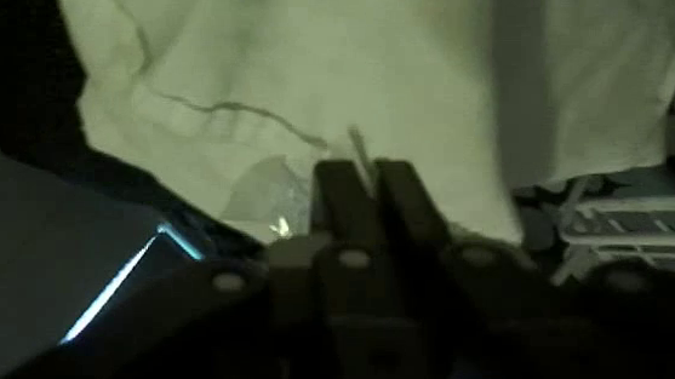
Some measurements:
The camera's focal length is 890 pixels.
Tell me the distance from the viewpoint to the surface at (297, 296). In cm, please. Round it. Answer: I'd say 13 centimetres.
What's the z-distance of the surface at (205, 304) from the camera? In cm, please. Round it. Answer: 11 centimetres from the camera.
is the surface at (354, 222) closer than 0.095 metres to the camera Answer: Nope
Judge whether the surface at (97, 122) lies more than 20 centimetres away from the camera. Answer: Yep
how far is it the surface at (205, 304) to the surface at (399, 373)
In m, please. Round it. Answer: I get 0.03 metres.
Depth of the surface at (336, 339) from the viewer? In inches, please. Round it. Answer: Approximately 4 inches.
